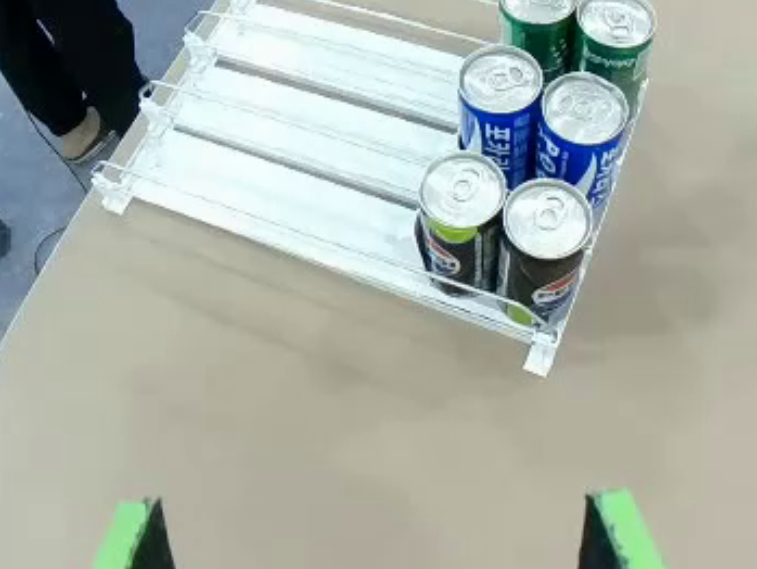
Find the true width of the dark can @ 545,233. 1.8in.
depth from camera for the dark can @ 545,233 17.0in.
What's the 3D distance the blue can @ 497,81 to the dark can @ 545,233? 3.9in.
